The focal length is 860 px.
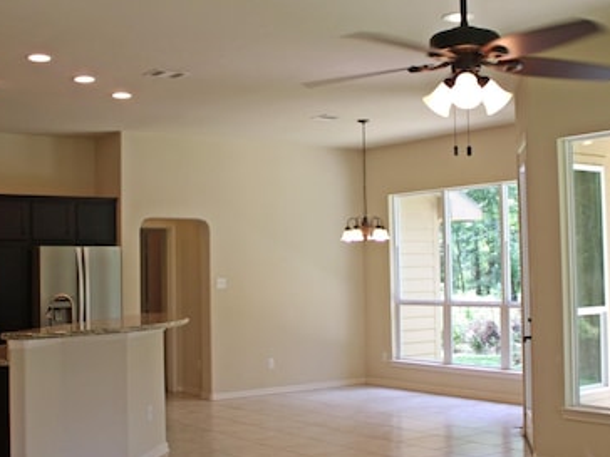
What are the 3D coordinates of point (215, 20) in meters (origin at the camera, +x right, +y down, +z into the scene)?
(-0.56, -1.31, 5.38)

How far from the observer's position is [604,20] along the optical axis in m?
5.45

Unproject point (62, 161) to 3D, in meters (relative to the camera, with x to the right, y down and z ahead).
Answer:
(-2.74, -0.76, 9.76)

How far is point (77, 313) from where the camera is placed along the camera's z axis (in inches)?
344

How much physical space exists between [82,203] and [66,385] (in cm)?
347

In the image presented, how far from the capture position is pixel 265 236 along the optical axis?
10407mm

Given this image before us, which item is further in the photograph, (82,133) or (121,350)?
(82,133)

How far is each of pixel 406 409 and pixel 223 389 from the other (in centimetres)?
222

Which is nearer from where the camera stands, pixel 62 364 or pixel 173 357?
pixel 62 364

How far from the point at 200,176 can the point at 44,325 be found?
8.05 feet

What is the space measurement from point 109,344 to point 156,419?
3.18 ft

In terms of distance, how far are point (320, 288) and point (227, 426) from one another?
2.99m

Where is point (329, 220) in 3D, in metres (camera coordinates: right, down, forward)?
(0.31, -0.11, 10.93)

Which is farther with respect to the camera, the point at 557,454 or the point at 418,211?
the point at 418,211

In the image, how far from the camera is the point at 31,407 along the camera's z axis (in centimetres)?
556

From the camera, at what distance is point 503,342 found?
943 centimetres

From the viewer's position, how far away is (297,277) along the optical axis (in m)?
10.6

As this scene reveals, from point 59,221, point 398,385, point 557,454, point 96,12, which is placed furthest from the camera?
point 398,385

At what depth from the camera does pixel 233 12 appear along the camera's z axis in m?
5.21

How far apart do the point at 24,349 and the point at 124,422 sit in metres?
1.05

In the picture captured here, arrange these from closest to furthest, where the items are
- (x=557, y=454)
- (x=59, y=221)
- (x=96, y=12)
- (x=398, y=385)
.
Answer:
1. (x=96, y=12)
2. (x=557, y=454)
3. (x=59, y=221)
4. (x=398, y=385)

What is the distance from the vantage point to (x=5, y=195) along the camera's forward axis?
890 cm

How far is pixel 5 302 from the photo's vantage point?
8687 mm
